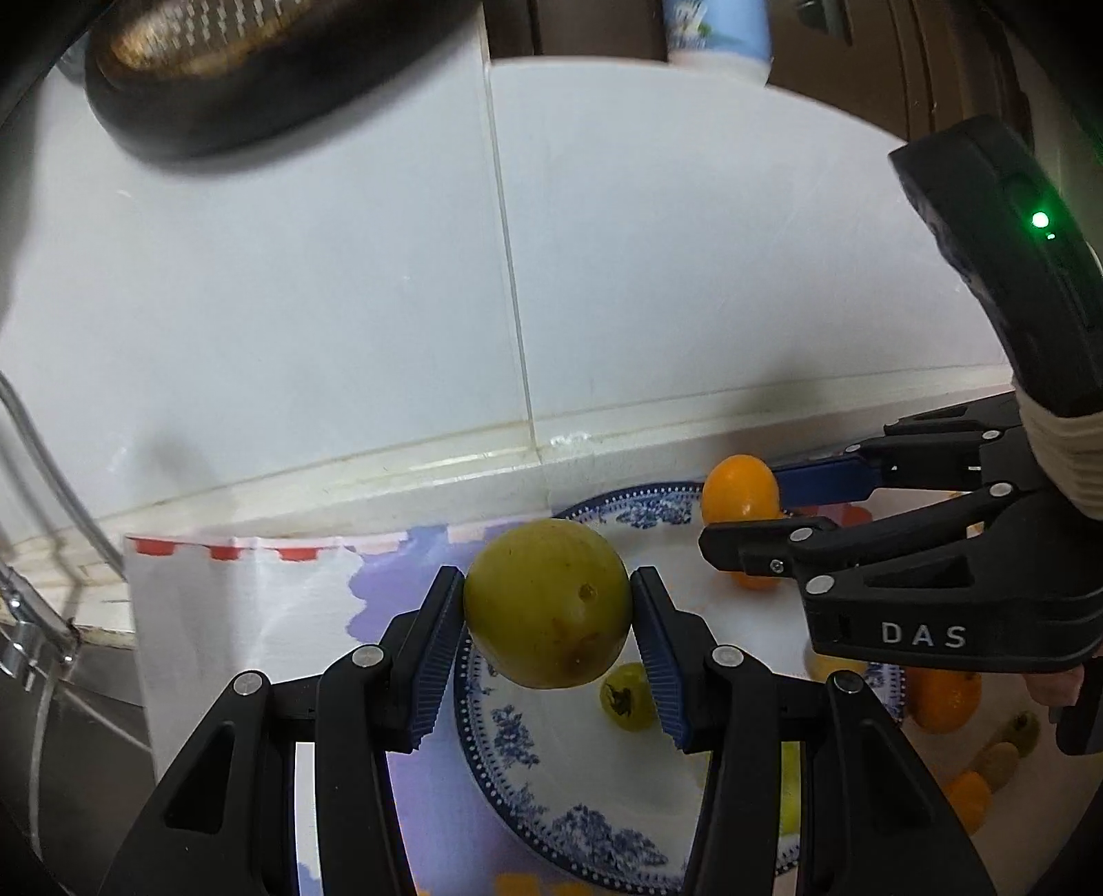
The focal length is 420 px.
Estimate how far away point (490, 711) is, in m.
0.156
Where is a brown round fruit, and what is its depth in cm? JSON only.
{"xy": [545, 592], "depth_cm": 9.4}
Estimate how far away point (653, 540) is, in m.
0.227
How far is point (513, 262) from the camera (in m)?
0.175
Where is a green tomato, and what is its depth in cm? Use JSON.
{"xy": [626, 692], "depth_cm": 14.6}
